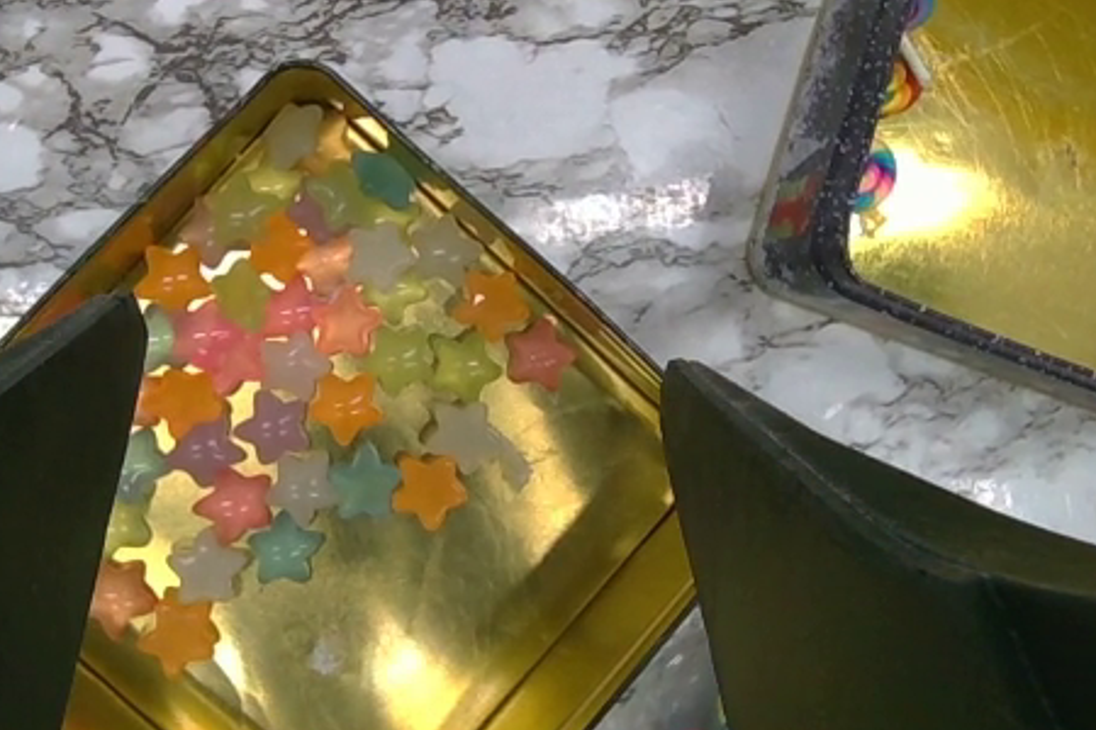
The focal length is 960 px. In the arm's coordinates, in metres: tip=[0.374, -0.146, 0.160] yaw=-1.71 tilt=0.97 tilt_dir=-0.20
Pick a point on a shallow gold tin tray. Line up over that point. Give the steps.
Shallow gold tin tray: pixel (395, 694)
Spot straight below the gripper: (366, 373)
Gap right in the image ~ 0.009 m
Gap up in the image ~ -0.096 m
Image right, in the arm's axes = (cos(yaw), sin(yaw)) = (cos(-1.71), sin(-1.71)) = (-0.139, -0.990)
Image up, in the arm's axes = (-sin(yaw), cos(yaw)) = (0.990, -0.139)
Move = gap right * image right + gap up * image up = 0.009 * (-0.139, -0.990) + (-0.096) * (0.990, -0.139) = (-0.096, 0.004) m
New position = tip + move = (0.374, -0.146) + (-0.096, 0.004) = (0.278, -0.142) m
Length of the move = sqrt((-0.096)**2 + 0.004**2) = 0.096 m
Lined up to begin with (within 0.02 m)? 0.096 >= 0.02, so no
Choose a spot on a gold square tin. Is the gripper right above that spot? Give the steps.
Gold square tin: pixel (1029, 244)
Spot straight below the gripper: (366, 373)
Gap right in the image ~ 0.213 m
Gap up in the image ~ 0.041 m
Image right, in the arm's axes = (cos(yaw), sin(yaw)) = (cos(-1.71), sin(-1.71)) = (-0.139, -0.990)
Image up, in the arm's axes = (-sin(yaw), cos(yaw)) = (0.990, -0.139)
Move = gap right * image right + gap up * image up = 0.213 * (-0.139, -0.990) + 0.041 * (0.990, -0.139) = (0.011, -0.217) m
New position = tip + move = (0.374, -0.146) + (0.011, -0.217) = (0.385, -0.363) m
Length of the move = sqrt(0.011**2 + (-0.217)**2) = 0.217 m
Lined up (within 0.02 m)? 0.217 >= 0.02, so no
